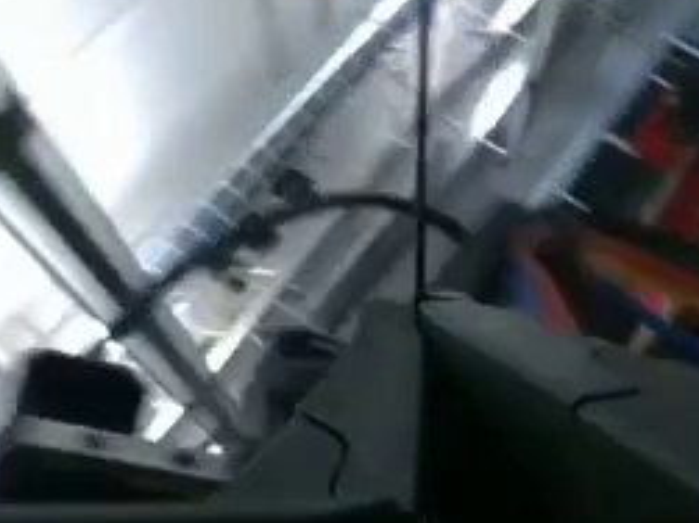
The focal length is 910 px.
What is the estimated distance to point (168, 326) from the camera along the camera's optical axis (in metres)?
3.261

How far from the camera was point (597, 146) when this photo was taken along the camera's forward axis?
15.911 ft

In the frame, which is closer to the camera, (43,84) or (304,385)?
(304,385)

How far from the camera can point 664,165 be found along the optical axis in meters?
4.406

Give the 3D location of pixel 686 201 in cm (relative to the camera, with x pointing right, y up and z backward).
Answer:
(153.1, 27.9, -411.6)

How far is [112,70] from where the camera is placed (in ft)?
10.880

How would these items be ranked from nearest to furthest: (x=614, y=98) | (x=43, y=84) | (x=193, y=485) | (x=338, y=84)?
(x=193, y=485)
(x=43, y=84)
(x=338, y=84)
(x=614, y=98)

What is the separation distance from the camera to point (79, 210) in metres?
2.278

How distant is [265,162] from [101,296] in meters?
1.640

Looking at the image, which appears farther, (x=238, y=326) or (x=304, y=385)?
(x=238, y=326)

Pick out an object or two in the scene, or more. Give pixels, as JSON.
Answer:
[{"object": "thin black ziptie strip", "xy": [419, 4]}]

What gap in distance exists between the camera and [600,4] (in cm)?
538.3

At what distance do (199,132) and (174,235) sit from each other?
0.476 metres

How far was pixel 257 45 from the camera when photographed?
399.2cm

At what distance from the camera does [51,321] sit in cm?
402.9

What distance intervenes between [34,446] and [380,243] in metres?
5.063

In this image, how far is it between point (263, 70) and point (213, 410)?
158.6 centimetres

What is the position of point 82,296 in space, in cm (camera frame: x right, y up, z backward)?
(-78.3, -9.8, -263.7)
